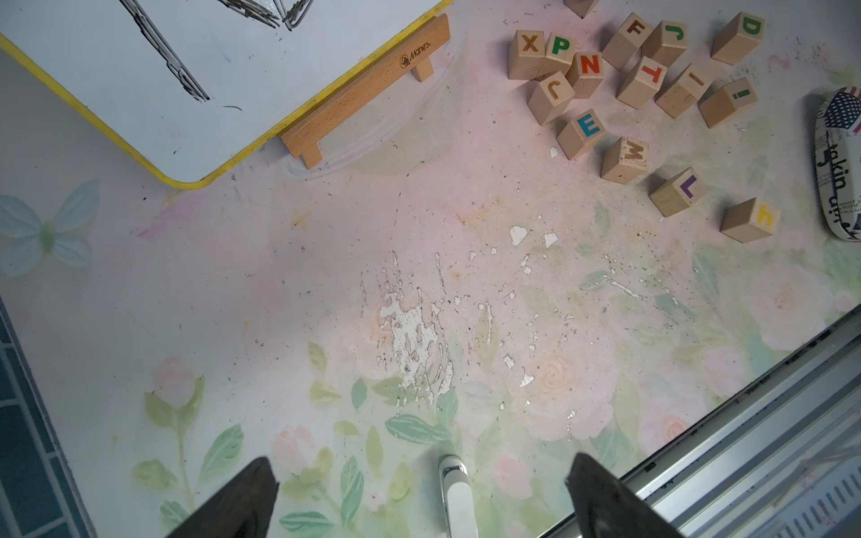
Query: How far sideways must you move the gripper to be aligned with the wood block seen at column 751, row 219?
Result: Right by 33.8 cm.
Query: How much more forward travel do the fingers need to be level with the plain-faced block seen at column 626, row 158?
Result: 26.7 cm.
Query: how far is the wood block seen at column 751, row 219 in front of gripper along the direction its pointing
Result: 24.1 cm.
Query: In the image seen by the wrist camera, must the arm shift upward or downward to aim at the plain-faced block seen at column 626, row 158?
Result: Up.
